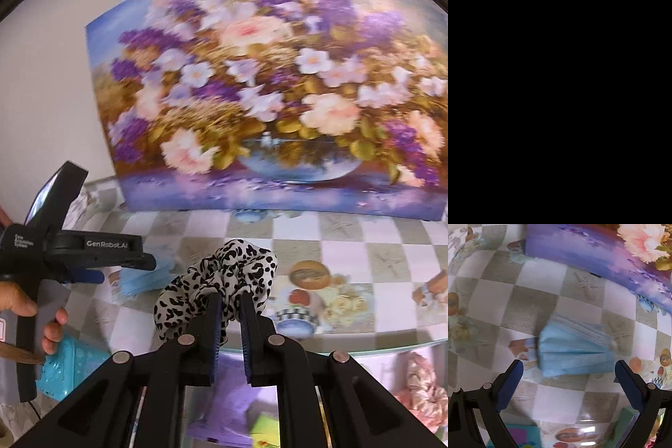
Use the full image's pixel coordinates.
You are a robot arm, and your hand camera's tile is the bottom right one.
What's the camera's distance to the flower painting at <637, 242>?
108 mm
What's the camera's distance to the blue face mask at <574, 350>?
133 mm
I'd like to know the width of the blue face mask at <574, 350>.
63 mm
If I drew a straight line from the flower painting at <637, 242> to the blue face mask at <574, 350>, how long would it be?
163 mm
